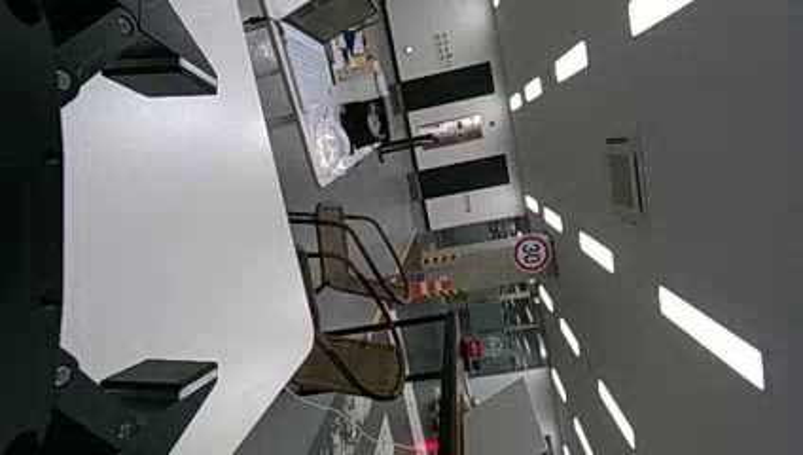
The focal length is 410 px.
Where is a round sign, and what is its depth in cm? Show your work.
Pixel: (533, 249)
Edge pixels: (514, 254), (552, 254)
Size in pixels = 552 - 514 = 38 px
True size ≈ 45.5 cm
Distance = focal length * true size / size in pixels = 410 * 45.5 / 38 = 490.9 cm
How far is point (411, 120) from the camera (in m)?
10.27
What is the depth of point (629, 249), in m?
4.25
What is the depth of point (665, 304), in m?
3.59
